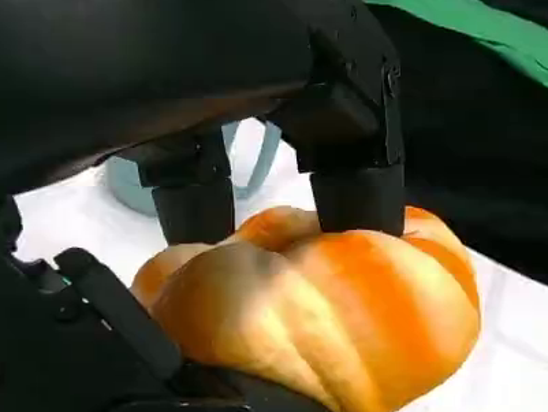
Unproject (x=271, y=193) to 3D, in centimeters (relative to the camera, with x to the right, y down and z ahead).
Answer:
(-0.1, -0.9, 40.5)

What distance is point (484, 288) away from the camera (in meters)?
0.393

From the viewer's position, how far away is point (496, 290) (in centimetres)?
39.4

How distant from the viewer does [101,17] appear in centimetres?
6.5

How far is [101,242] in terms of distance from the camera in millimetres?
314

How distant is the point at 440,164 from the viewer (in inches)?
26.19

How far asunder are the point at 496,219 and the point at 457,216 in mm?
49

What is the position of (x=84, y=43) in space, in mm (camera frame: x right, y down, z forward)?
(-21, -18, 63)

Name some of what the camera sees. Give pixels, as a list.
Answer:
- orange-and-cream pumpkin-shaped bread roll (320,305)

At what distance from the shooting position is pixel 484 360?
12.81 inches

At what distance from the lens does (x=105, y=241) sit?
0.316 meters

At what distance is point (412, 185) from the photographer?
0.678 m
